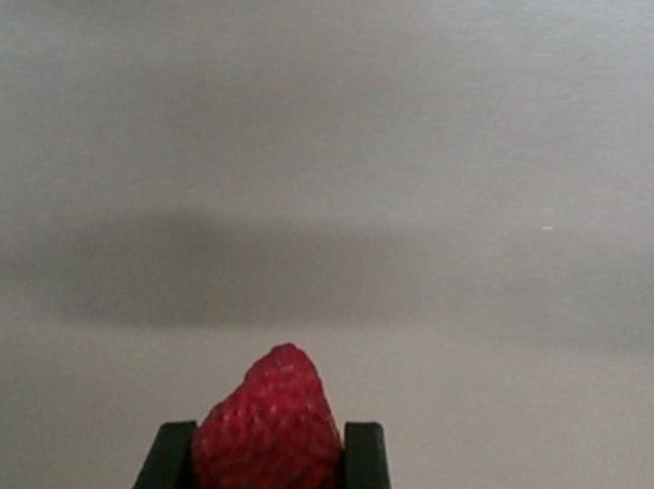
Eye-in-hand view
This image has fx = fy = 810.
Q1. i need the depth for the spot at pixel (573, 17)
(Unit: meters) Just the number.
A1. 0.211

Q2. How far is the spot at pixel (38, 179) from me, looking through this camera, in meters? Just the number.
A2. 0.243

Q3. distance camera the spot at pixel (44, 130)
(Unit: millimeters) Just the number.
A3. 236

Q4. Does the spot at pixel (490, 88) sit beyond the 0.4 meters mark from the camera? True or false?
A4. false

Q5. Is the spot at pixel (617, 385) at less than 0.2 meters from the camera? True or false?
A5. false

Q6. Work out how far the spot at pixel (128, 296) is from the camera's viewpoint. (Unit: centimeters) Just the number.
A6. 25.6

